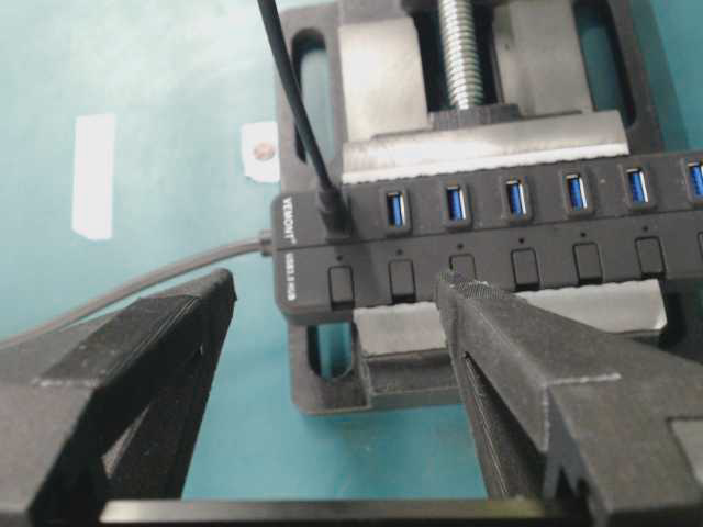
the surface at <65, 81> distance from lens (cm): 34.3
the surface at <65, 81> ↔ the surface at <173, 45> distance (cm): 5.5
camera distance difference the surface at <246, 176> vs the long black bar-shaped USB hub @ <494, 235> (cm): 7.7
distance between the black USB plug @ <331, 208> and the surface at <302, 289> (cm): 3.1
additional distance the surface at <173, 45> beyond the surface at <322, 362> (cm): 5.3
